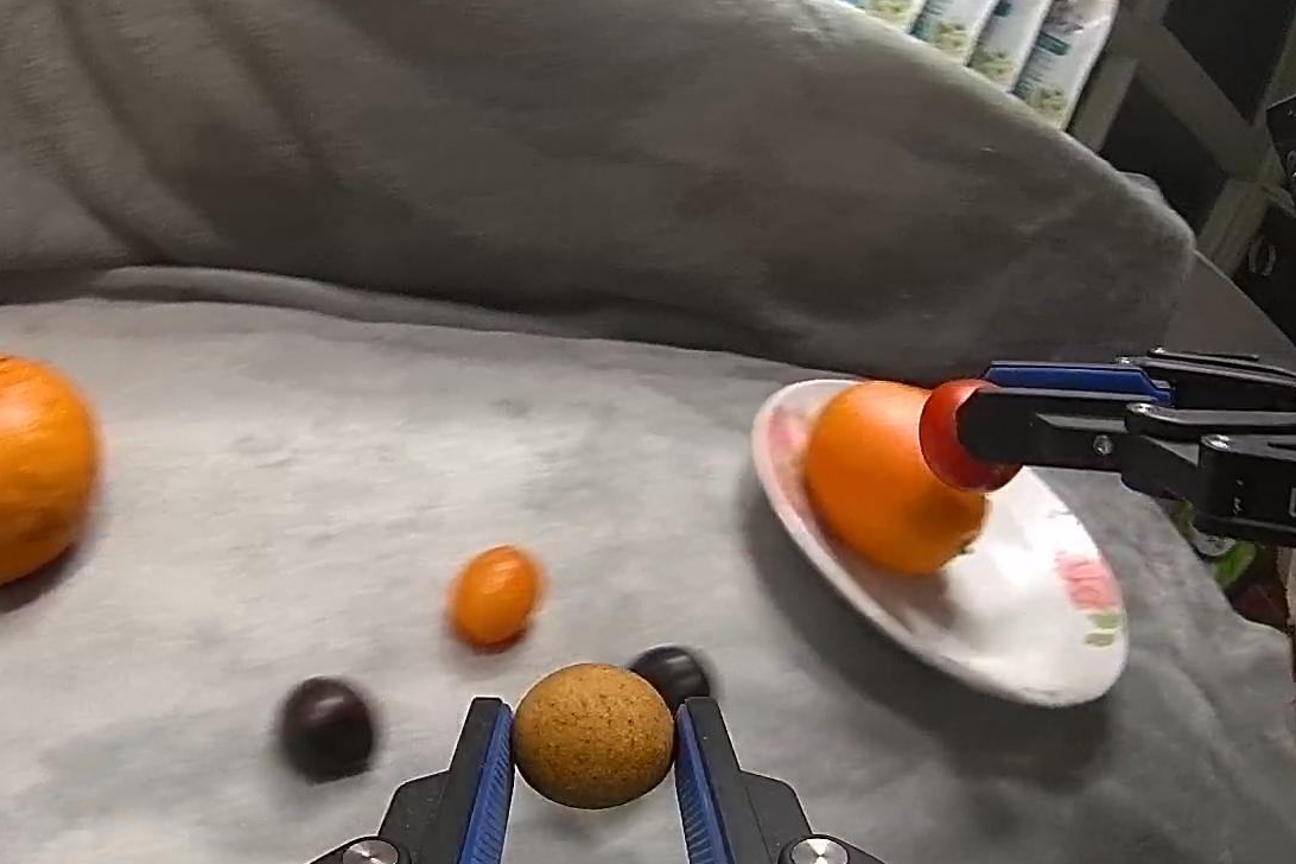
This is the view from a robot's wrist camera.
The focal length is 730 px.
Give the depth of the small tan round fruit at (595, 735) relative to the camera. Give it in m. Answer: The small tan round fruit at (595, 735) sits about 0.109 m away.
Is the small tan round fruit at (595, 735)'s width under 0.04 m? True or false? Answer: True
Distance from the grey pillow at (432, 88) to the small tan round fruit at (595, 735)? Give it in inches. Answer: Roughly 9.8 in in a straight line.
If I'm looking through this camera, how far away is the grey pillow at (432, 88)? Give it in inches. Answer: Its depth is about 9.4 in.
